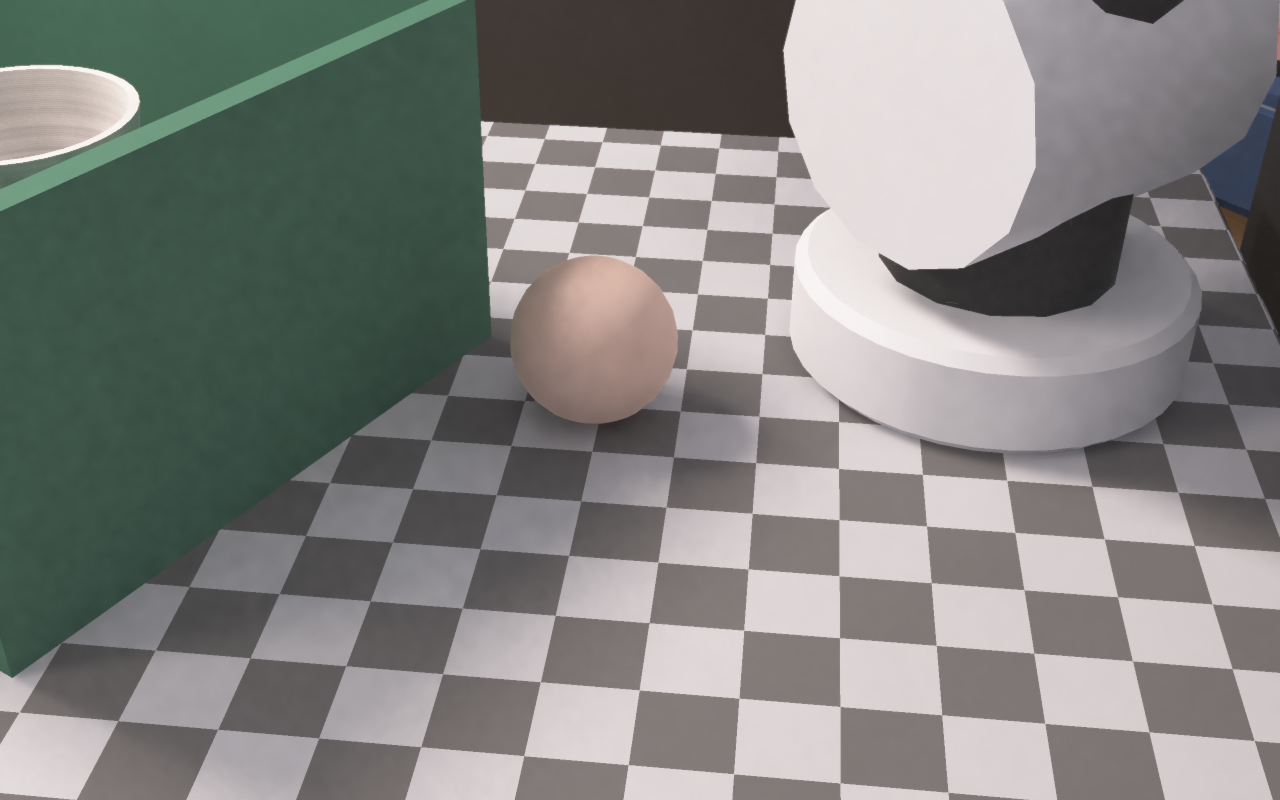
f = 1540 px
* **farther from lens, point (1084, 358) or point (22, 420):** point (1084, 358)
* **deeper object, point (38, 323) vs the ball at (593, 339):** the ball at (593, 339)
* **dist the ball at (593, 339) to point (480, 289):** 3.0 inches
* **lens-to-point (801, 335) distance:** 20.0 inches
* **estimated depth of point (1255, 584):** 16.8 inches
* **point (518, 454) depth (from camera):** 18.6 inches
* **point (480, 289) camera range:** 20.3 inches
